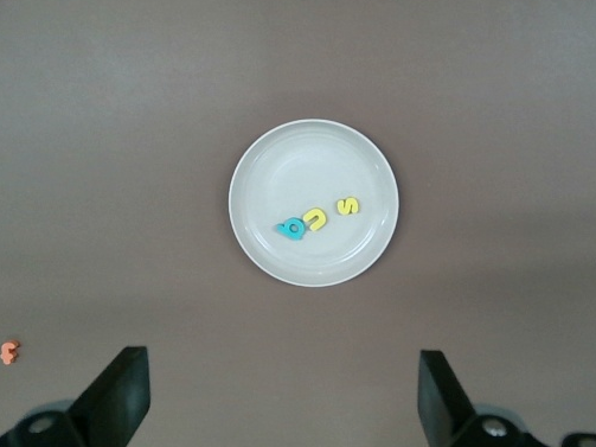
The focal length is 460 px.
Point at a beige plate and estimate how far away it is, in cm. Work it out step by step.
Location: (292, 173)
Edges: (253, 143), (373, 263)
Apparent span = sqrt((373 - 253)^2 + (263 - 143)^2) = 170 px
Physical span ≈ 19.9 cm
Depth = focal length * physical span / apparent span = 460 * 19.9 / 170 = 53.8 cm
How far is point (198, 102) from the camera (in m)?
0.547
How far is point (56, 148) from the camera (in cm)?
56.2
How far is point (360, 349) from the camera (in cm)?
58.2
